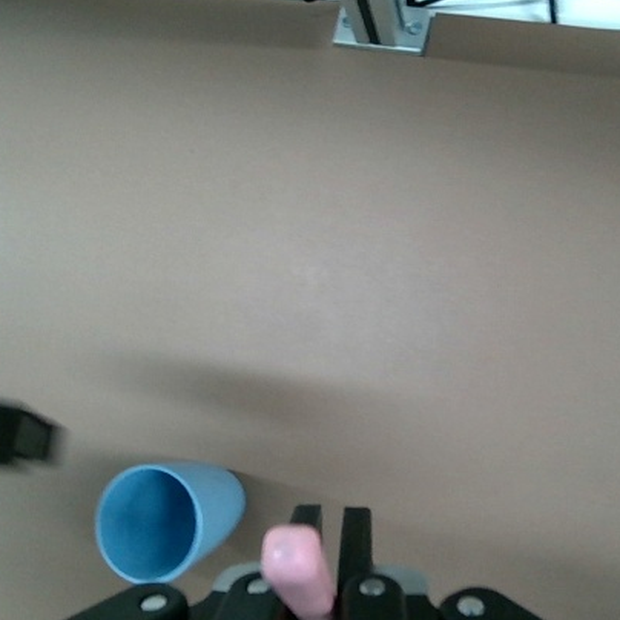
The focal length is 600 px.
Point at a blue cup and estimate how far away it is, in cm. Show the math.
Pixel: (164, 522)
Edges: (94, 526), (239, 518)
Apparent size = sqrt((239 - 94)**2 + (526 - 518)**2) = 145 px
Actual size ~ 11.0 cm
Distance = focal length * actual size / apparent size = 600 * 11.0 / 145 = 45.5 cm
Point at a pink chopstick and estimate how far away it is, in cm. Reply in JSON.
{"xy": [295, 568], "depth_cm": 11.0}
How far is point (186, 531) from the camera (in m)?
0.480
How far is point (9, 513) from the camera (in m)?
0.537
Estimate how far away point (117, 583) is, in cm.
51.2
